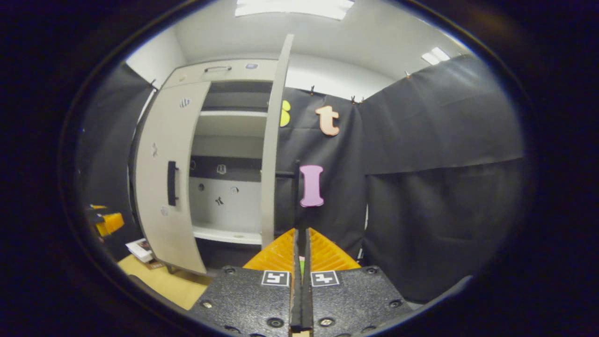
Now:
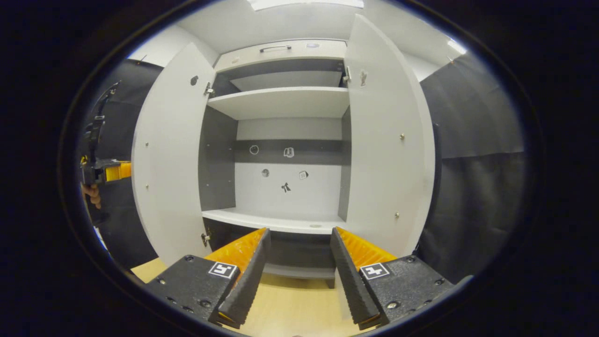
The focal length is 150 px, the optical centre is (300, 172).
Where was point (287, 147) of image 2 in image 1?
[219, 164]
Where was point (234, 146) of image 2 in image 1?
hidden
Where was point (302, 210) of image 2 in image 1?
[234, 223]
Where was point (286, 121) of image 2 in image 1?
[221, 139]
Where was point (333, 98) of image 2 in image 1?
[256, 122]
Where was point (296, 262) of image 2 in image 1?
hidden
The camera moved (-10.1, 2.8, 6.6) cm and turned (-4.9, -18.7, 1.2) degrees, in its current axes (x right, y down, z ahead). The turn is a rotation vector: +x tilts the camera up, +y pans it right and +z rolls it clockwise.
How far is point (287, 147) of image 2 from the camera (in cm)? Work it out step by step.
Same point in image 1: (219, 164)
Lens distortion: too large to triangulate
Estimated depth ~ 66.4 cm
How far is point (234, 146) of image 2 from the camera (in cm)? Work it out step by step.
Same point in image 1: hidden, so can't triangulate
Estimated depth ~ 66.7 cm
